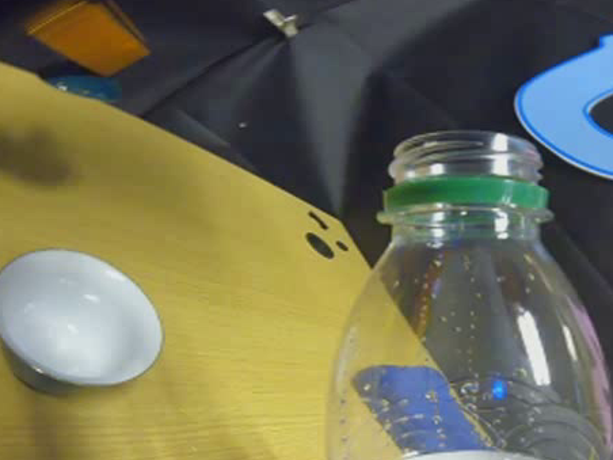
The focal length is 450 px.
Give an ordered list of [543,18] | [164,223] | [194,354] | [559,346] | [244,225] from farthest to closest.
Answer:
1. [543,18]
2. [244,225]
3. [164,223]
4. [194,354]
5. [559,346]

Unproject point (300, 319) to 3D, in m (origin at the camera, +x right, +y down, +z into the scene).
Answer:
(-0.006, 0.084, 0.360)

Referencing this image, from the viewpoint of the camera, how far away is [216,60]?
60.1cm

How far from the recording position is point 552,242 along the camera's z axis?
44.7 cm

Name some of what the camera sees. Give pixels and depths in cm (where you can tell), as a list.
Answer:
- teacup [76,320]
- water bottle [469,409]
- table [212,381]: 23.3 cm

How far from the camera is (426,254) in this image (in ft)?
0.264

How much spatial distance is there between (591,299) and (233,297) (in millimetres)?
378

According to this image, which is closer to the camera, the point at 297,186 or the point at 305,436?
the point at 305,436

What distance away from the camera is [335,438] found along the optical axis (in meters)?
0.079

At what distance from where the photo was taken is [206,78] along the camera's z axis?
0.615 metres

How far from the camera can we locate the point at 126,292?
216mm

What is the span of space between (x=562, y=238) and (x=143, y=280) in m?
0.437

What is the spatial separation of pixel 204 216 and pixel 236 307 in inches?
4.28

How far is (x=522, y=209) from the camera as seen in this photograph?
0.255 ft

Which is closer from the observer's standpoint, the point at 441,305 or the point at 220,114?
the point at 441,305

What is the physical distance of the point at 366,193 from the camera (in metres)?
0.621

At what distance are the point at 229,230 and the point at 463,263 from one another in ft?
1.080

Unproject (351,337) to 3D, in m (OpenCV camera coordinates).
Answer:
(0.009, 0.024, 0.083)
